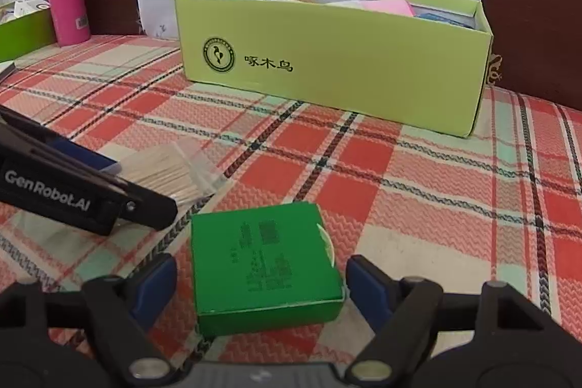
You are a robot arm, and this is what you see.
[request] If the left and right halves of the photo were swapped, would the part of the dark brown headboard at pixel (564, 6) end up in the right half? Answer in JSON.
[reply] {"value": "no"}
[request] If you were aiming the camera, would you swing it right or left to put the dark brown headboard at pixel (564, 6) dead centre? Answer in JSON.
[reply] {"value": "right"}
